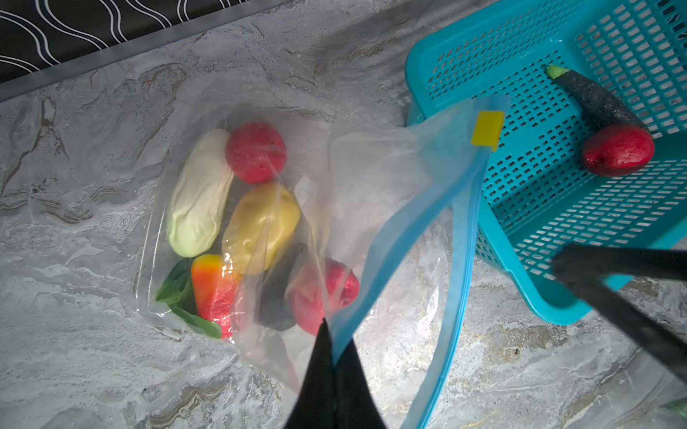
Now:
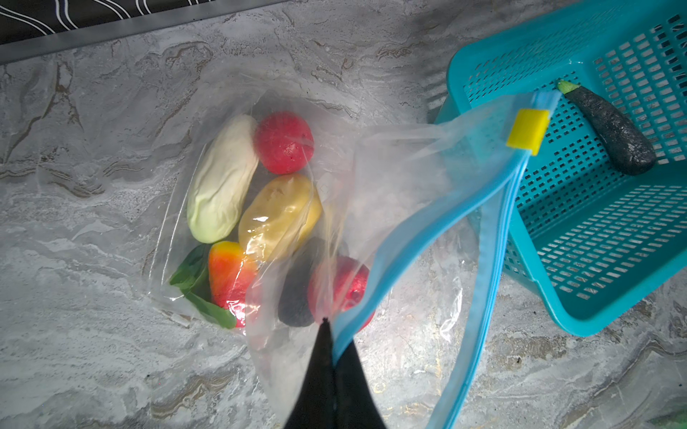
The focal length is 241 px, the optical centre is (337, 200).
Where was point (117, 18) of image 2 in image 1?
[96, 49]
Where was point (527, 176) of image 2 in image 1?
[511, 163]
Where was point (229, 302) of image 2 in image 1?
[213, 314]
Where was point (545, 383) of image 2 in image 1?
[546, 373]
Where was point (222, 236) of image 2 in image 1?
[202, 249]
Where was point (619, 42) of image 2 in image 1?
[599, 15]
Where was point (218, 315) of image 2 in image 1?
[205, 327]
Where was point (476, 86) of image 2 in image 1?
[448, 77]
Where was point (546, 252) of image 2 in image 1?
[534, 239]
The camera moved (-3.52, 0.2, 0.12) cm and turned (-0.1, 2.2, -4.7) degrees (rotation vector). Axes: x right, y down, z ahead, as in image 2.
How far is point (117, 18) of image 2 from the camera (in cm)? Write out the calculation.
In image 1: (96, 49)
Lens distortion: small, but non-square pixels can throw off triangulation
Depth ≈ 29.2 cm
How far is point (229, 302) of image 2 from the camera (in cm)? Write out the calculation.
In image 1: (213, 314)
Lens distortion: small, but non-square pixels can throw off triangulation
Depth ≈ 22.0 cm
